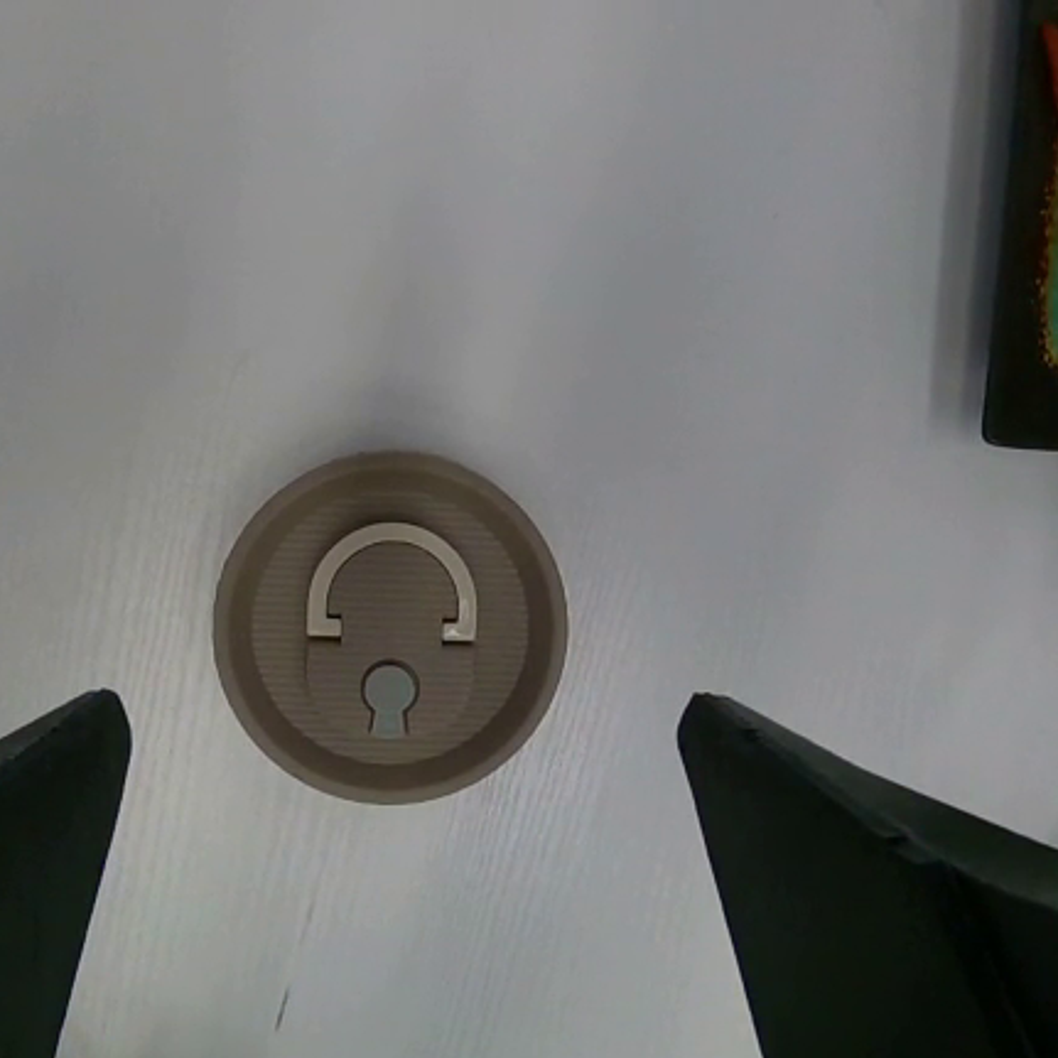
Query: Set the gripper width for the grey-brown lid at pixel (389, 614): how wide is it? (Unit: cm) Leave out the unit.
Result: 11.5
Query: Where along the depth axis is the grey-brown lid at pixel (389, 614), counting from the camera? (Unit: cm) Leave out the unit.
Result: 31.1
